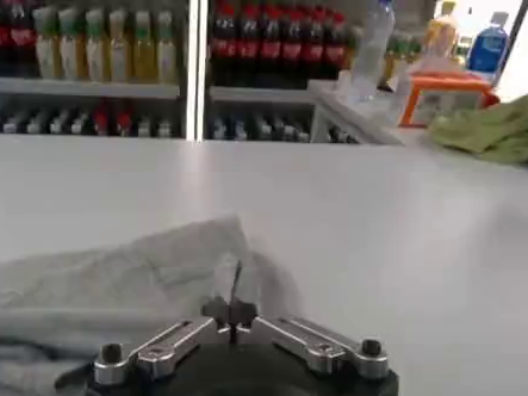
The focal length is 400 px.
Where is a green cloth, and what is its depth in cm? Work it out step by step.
Position in the image: (494, 132)
Endpoints: (483, 110), (494, 161)
Apparent size = sqrt((494 - 483)^2 + (161 - 110)^2) = 52 px
True size: about 8.4 cm
Distance = focal length * true size / apparent size = 400 * 8.4 / 52 = 64.6 cm
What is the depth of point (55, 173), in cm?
45.2
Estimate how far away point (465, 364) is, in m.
0.246
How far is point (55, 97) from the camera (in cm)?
142.5
